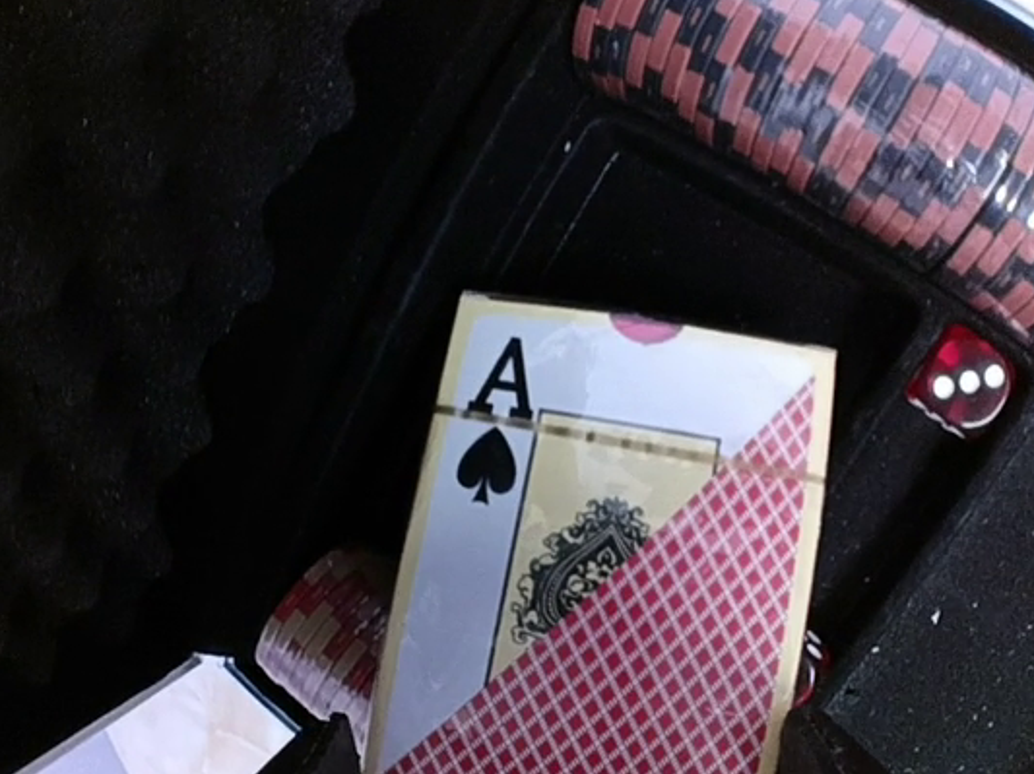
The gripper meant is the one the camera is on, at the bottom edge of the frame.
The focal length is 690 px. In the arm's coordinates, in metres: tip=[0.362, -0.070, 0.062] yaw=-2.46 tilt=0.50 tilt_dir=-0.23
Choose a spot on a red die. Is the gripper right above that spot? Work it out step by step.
Red die: pixel (963, 385)
Where the gripper would land: (573, 740)
Error right in the picture ≈ 0.061 m
Error up in the picture ≈ 0.053 m
Picture right, in the arm's axes = (cos(yaw), sin(yaw)) = (cos(-2.46), sin(-2.46)) = (-0.777, -0.630)
Picture up, in the arm's axes = (-sin(yaw), cos(yaw)) = (0.630, -0.777)
Move = error right * picture right + error up * picture up = 0.061 * (-0.777, -0.630) + 0.053 * (0.630, -0.777) = (-0.014, -0.080) m
New position = tip + move = (0.362, -0.070) + (-0.014, -0.080) = (0.348, -0.150) m
Distance to move = sqrt((-0.014)^2 + (-0.080)^2) = 0.081 m
Lined up (within 0.02 m)? 0.081 >= 0.02, so no
